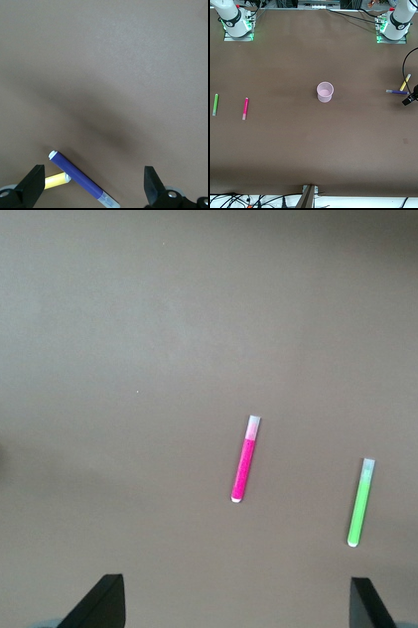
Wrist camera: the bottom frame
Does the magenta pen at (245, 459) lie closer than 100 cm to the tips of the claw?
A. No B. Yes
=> B
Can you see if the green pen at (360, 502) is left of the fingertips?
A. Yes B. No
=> B
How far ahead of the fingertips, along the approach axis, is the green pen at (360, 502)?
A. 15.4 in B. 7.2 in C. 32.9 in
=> A
